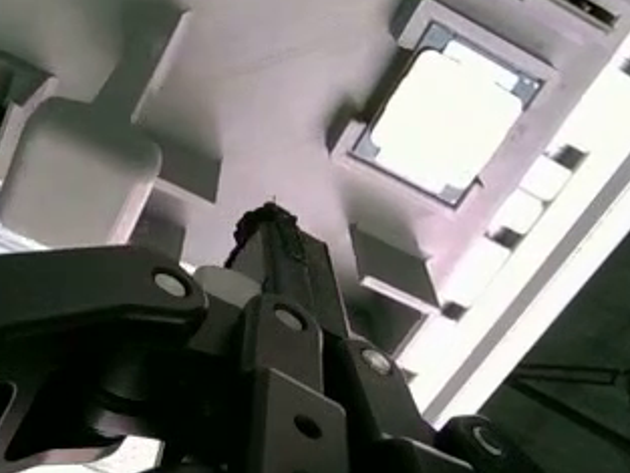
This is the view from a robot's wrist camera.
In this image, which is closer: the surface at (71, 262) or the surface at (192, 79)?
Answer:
the surface at (71, 262)
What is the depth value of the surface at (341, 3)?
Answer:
29.1 centimetres
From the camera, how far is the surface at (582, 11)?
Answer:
27.6 centimetres
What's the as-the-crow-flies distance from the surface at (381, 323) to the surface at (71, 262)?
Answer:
23.5 centimetres
